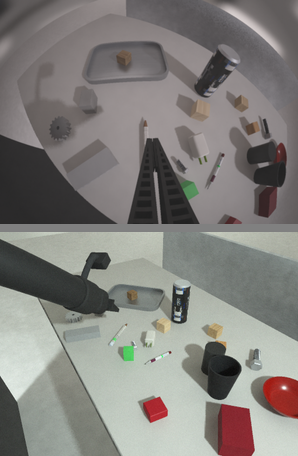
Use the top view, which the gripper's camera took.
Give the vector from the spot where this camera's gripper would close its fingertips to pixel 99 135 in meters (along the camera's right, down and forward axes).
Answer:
(-0.101, 0.012, 0.083)

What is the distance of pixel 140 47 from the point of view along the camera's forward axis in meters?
0.329

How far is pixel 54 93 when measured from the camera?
0.796ft

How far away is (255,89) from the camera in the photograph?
32.4cm

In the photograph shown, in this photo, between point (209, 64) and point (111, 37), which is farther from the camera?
point (111, 37)

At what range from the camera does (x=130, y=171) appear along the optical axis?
19.3 cm

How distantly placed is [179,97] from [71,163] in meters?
0.275

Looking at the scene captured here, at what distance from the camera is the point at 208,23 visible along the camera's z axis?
0.380 metres

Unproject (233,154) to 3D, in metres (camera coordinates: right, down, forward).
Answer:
(0.202, 0.102, 0.218)

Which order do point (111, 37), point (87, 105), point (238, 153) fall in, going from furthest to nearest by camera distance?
point (111, 37) > point (238, 153) > point (87, 105)

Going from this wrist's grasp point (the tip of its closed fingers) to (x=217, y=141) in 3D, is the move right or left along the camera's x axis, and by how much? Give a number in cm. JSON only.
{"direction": "right", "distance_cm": 15.4}

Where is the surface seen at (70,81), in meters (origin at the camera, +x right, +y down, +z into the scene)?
(-0.213, -0.084, 0.262)

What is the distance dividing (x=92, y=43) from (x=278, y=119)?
0.809 m

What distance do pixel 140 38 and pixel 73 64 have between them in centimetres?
24.0

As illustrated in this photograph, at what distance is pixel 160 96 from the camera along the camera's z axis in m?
0.262

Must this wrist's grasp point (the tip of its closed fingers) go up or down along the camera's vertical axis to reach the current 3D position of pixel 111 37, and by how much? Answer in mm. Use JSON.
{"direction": "up", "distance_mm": 300}

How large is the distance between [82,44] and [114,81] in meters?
0.251

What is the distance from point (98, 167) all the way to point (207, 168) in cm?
21.0

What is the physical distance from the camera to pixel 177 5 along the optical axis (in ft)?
1.271

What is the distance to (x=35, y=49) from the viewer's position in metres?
1.341

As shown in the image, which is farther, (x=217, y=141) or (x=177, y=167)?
(x=217, y=141)

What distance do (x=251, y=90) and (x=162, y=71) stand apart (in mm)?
354

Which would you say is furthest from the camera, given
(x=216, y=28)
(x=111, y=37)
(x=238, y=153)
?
(x=216, y=28)

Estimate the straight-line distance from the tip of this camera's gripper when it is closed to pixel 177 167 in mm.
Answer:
113

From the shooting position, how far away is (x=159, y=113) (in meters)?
0.245

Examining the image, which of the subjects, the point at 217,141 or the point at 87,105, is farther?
the point at 217,141

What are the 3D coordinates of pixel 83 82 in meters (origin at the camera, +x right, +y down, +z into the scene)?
(-0.169, -0.075, 0.262)
